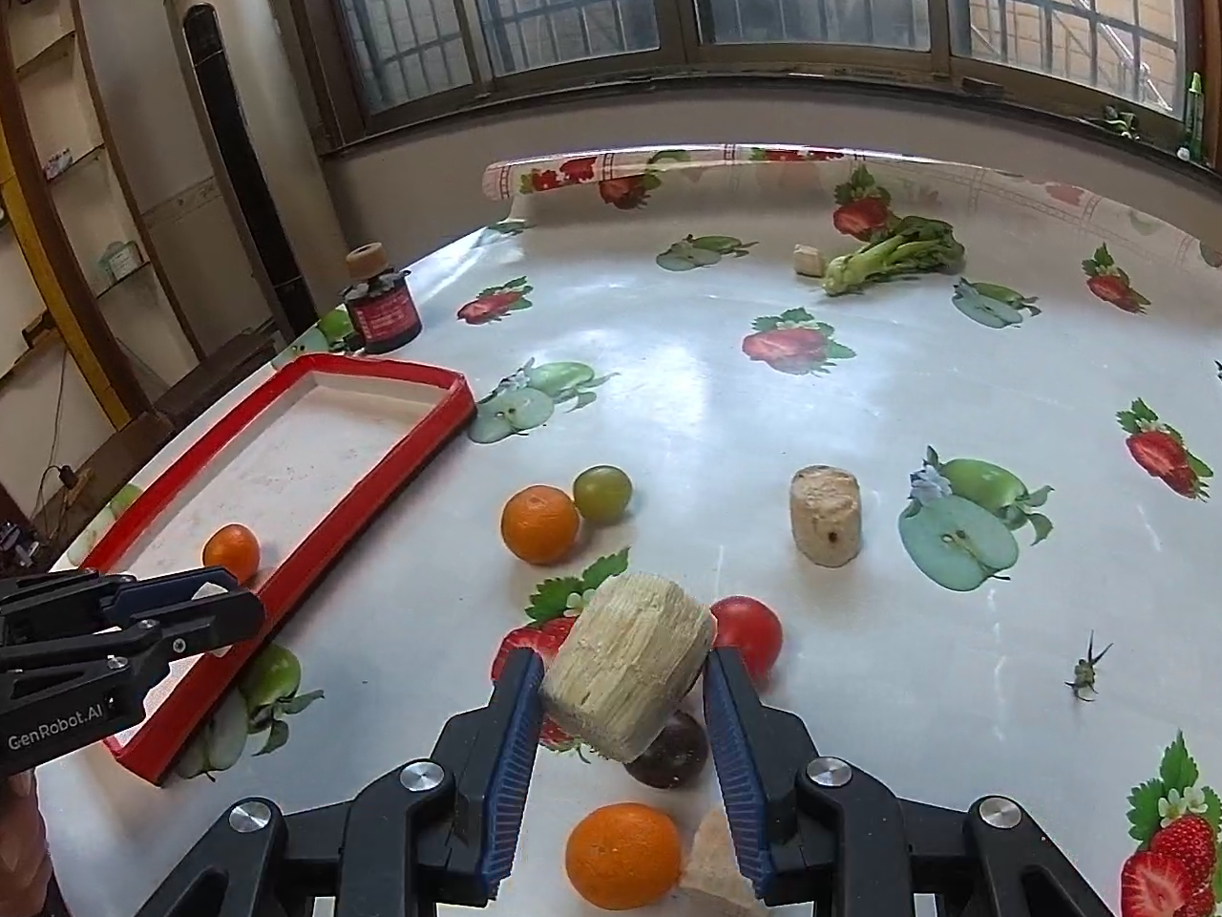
Can the hand, opened 1 centimeter, get around the beige chunk at x=633, y=654? Answer in JSON.
Answer: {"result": false}
In three-dimensional space, how far apart are the orange at x=622, y=848 and the tray at x=326, y=443, in centimeters? No need to be exact. Answer in JSON.
Answer: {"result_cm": 34}
